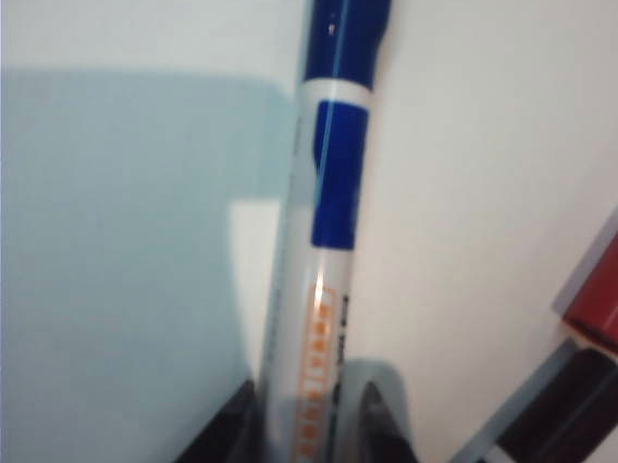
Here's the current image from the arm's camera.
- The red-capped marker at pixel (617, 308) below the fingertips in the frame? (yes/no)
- No.
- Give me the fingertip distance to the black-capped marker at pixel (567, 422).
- 2.2 inches.
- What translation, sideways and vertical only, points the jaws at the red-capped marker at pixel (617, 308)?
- Right: 2.6 inches, up: 0.3 inches.
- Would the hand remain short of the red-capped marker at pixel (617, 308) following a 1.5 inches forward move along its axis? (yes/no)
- No.
